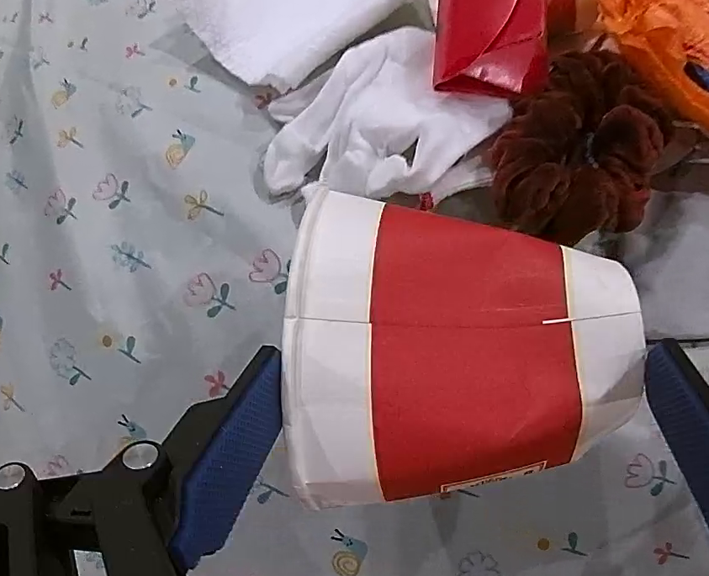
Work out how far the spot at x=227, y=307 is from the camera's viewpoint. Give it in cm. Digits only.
21.1
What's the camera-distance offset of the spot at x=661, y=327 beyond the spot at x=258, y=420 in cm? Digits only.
8.4
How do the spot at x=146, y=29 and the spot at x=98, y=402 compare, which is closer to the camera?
spot at x=98, y=402
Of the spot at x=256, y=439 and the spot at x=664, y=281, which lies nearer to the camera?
spot at x=256, y=439
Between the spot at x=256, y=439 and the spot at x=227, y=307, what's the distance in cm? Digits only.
11.1
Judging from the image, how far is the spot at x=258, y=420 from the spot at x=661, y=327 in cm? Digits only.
17.1
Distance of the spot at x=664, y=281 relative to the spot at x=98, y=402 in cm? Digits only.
24.9
